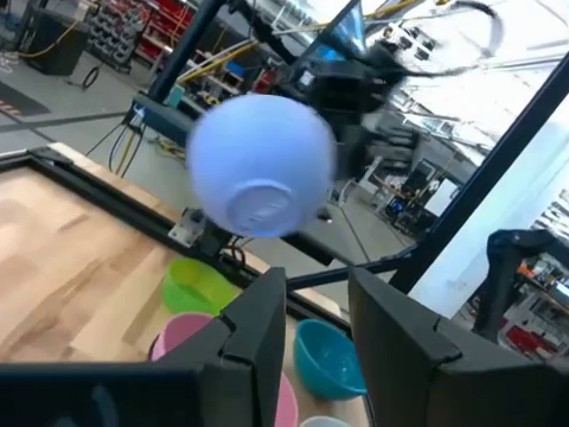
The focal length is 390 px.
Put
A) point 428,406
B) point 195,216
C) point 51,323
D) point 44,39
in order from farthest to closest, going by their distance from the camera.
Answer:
point 44,39, point 195,216, point 51,323, point 428,406

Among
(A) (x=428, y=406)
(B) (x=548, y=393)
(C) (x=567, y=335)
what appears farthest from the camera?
(C) (x=567, y=335)

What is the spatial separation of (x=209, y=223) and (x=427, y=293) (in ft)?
12.44

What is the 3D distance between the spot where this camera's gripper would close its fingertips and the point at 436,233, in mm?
672

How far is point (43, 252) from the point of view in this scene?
0.53m

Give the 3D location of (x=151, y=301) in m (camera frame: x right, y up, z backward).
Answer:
(-0.200, -0.133, -0.573)

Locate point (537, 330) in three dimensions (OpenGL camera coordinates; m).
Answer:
(3.086, -1.425, -4.635)

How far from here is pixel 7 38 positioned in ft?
11.33

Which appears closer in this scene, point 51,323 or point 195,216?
point 51,323

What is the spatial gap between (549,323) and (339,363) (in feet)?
16.77

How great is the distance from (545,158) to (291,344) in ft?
12.79

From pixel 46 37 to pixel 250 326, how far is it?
14.597ft

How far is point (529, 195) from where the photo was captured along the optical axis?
367.1 cm

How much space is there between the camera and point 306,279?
772mm

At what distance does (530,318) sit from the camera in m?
4.65

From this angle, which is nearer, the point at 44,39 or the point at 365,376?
the point at 365,376

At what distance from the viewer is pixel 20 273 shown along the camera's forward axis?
18.70 inches

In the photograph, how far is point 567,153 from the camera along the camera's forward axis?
352.6 centimetres

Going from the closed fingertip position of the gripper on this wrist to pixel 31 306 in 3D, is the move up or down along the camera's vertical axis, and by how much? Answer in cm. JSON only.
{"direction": "down", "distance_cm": 8.9}

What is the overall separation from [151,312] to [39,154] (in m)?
0.41

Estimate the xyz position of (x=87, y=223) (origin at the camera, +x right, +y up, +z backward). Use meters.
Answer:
(-0.335, -0.017, -0.647)

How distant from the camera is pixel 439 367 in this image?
0.06m

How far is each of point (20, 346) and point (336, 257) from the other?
863 mm

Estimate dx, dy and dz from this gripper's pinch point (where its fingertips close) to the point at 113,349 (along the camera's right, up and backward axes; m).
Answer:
(-0.217, -0.144, -0.349)

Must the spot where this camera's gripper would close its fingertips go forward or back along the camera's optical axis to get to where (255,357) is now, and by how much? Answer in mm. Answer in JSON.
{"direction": "back", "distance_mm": 49}

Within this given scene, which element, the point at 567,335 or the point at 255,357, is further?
the point at 567,335

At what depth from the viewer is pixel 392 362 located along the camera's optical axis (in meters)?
0.07
